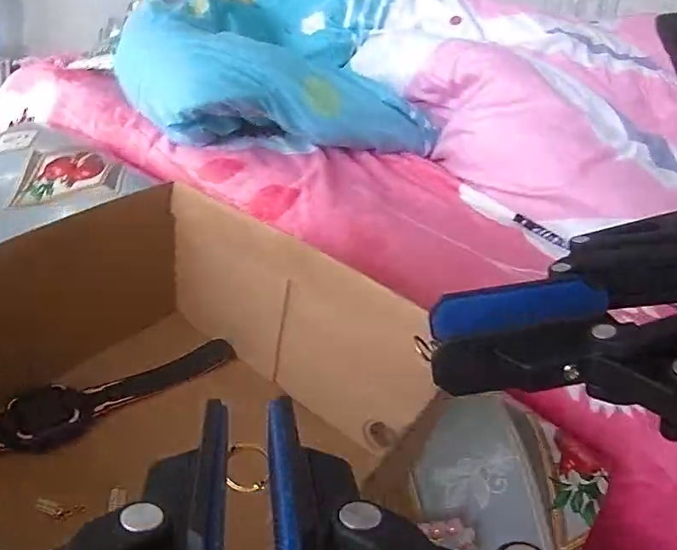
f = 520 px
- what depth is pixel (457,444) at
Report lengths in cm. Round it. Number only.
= 32
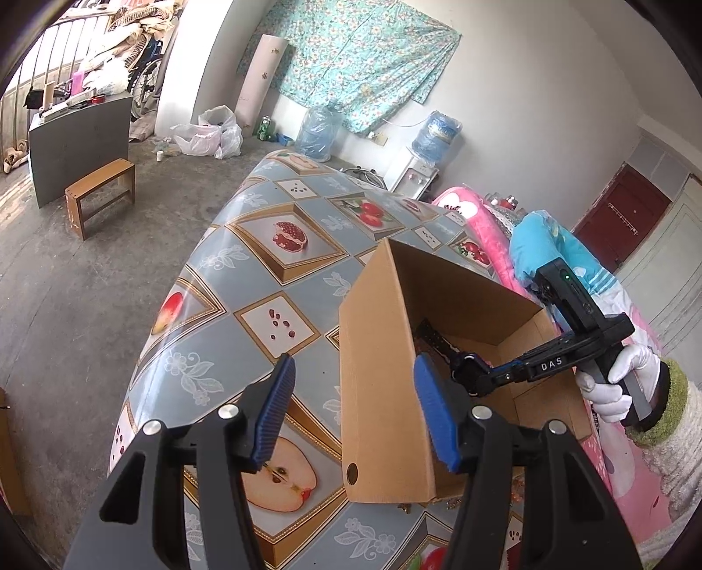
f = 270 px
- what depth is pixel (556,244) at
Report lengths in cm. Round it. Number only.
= 60
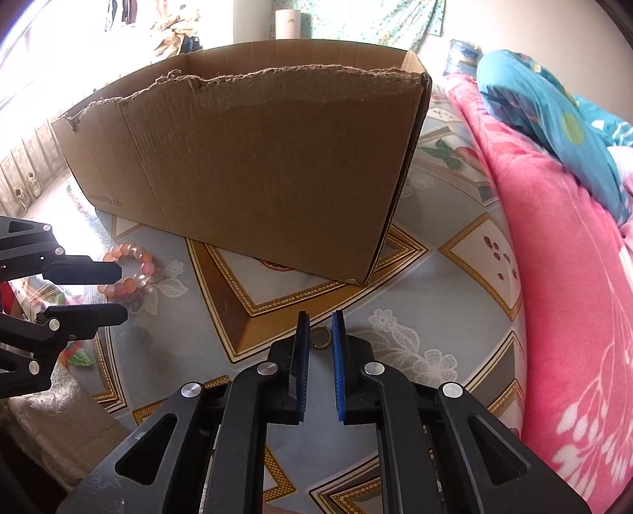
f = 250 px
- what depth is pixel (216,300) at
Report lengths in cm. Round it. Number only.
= 13
